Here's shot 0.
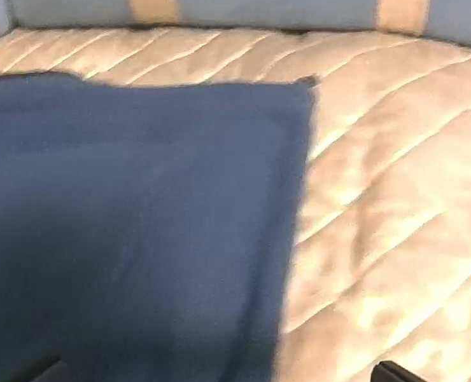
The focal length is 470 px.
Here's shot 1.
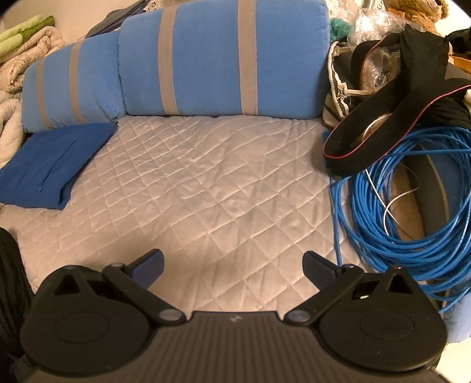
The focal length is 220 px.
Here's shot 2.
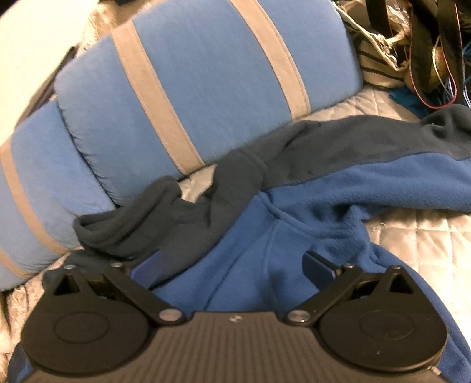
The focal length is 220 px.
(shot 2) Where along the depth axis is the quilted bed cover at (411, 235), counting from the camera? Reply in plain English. Seen from the camera, the quilted bed cover at (411, 235) lies at a depth of 6.9 inches.
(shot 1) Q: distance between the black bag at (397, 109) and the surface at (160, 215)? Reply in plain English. Straight-line distance, the black bag at (397, 109) to the surface at (160, 215): 19.3 inches.
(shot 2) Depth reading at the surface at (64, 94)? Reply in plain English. As far as I can tell, the surface at (64, 94) is 11.7 inches from the camera.
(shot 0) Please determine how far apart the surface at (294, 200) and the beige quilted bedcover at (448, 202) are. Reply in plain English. Measured point to point, the surface at (294, 200) and the beige quilted bedcover at (448, 202) are 4.4 inches apart.
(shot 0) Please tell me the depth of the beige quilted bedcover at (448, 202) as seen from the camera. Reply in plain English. From the lens, the beige quilted bedcover at (448, 202) is about 11.9 inches away.
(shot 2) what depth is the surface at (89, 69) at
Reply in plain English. The distance between the camera and the surface at (89, 69) comes out to 11.4 inches.
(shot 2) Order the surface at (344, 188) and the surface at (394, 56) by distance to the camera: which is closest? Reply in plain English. Between the surface at (344, 188) and the surface at (394, 56), the one more in the foreground is the surface at (344, 188).
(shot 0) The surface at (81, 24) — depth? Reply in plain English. Seen from the camera, the surface at (81, 24) lies at a depth of 19.0 inches.
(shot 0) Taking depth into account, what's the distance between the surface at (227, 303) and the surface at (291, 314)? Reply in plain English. A string stretched from the surface at (227, 303) to the surface at (291, 314) would measure 2.1 inches.
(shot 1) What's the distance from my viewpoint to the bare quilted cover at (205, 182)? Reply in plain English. The bare quilted cover at (205, 182) appears at a camera distance of 16.9 inches.
